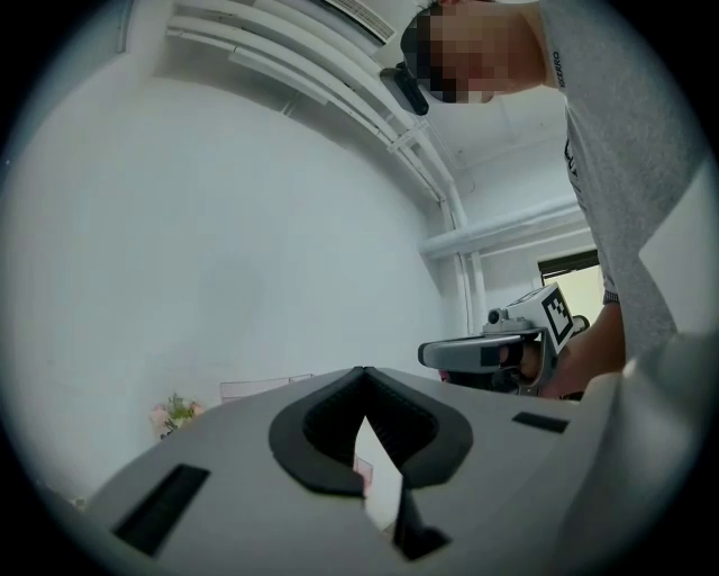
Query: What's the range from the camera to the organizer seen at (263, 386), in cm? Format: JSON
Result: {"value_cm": 45.9}
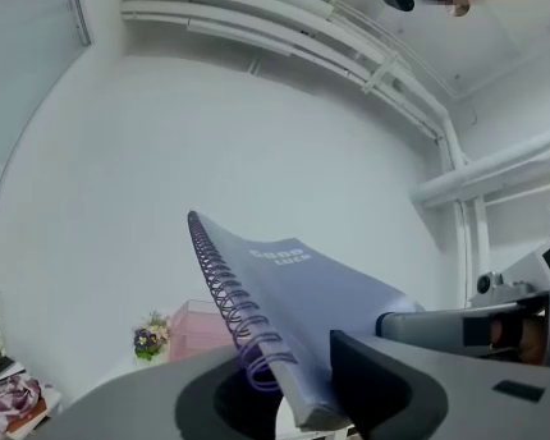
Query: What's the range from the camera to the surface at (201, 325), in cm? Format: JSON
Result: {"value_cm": 70.4}
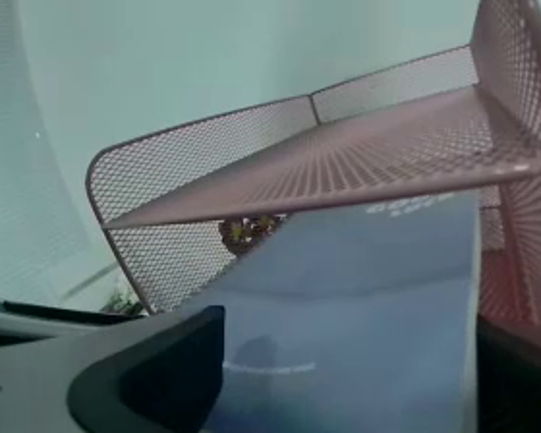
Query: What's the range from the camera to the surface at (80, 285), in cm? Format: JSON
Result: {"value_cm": 110.3}
